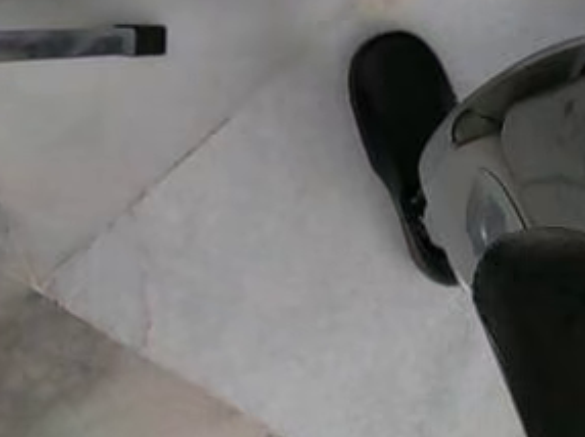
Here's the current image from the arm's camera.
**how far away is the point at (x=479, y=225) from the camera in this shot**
approximately 36.8 centimetres

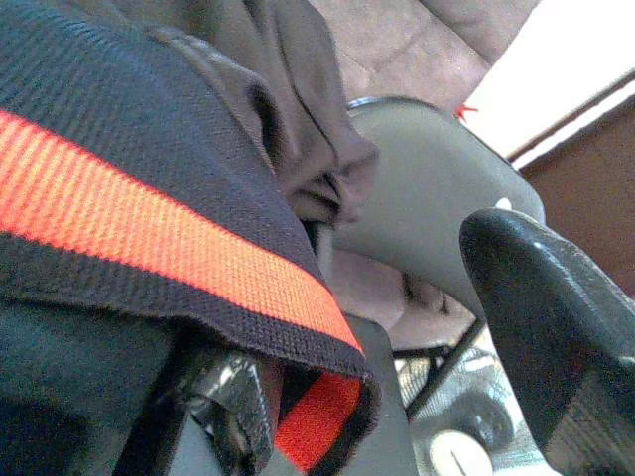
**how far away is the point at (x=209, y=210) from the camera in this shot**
approximately 6.6 centimetres

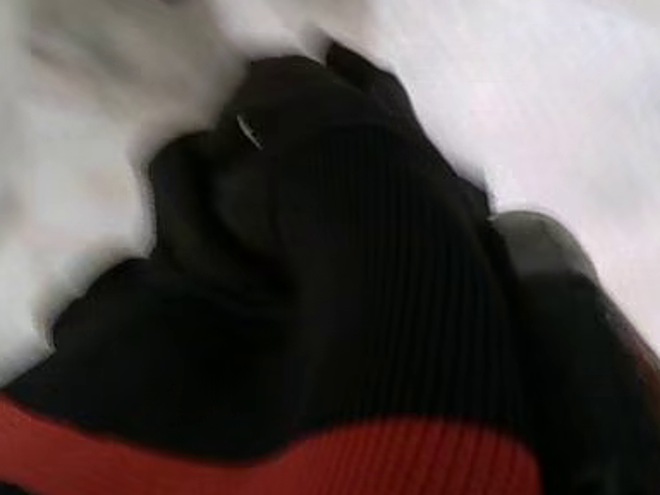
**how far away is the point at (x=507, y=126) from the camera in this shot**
approximately 64.2 centimetres

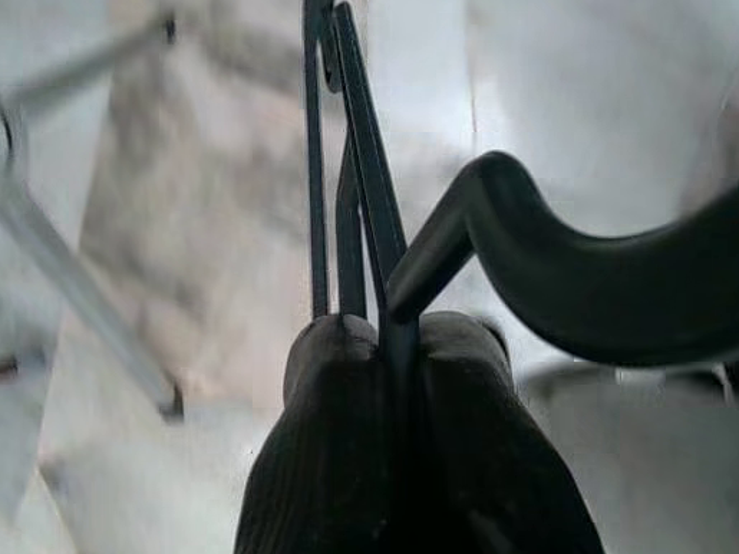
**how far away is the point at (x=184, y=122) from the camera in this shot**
approximately 65.6 centimetres

